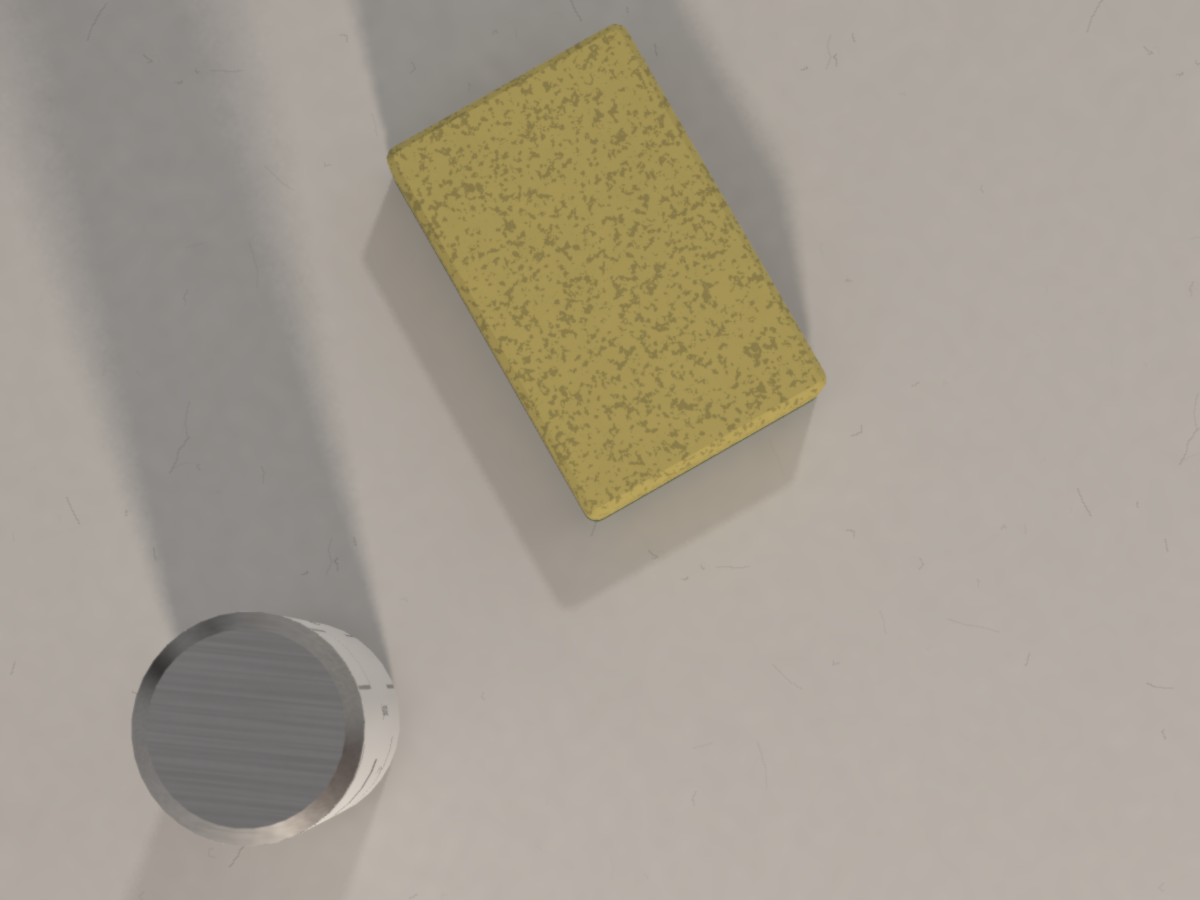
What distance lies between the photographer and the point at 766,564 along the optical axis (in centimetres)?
84.3

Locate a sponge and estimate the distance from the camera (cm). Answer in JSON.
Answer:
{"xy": [606, 272], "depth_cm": 81.7}

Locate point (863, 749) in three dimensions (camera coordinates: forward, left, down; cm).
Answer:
(83.9, -7.1, 8.0)

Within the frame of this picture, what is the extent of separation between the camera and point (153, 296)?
0.848 meters

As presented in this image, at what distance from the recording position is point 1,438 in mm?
845

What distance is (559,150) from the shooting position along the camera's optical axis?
820mm

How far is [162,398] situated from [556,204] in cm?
12.1

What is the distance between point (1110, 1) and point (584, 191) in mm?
157

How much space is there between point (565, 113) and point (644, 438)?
0.088 m

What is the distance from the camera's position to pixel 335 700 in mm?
706

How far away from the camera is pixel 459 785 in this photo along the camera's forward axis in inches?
33.00

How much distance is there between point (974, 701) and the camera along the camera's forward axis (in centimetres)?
84.0

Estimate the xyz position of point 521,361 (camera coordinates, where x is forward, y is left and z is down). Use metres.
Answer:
(0.816, 0.020, -0.023)

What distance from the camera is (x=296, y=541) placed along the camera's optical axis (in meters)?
0.843

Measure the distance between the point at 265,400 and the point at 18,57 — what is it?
11.6cm
